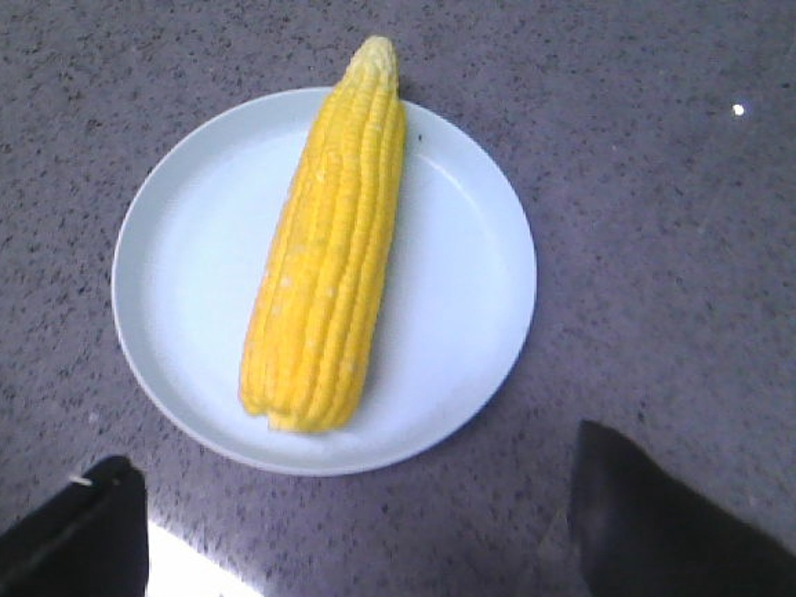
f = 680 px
(1) The corn at (324, 264): how wide? Give it in m. Return JSON.
Solution: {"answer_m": 0.047}
(2) which is nearer, the corn at (324, 264) or the plate at (182, 264)
Return JSON.
Solution: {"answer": "corn"}
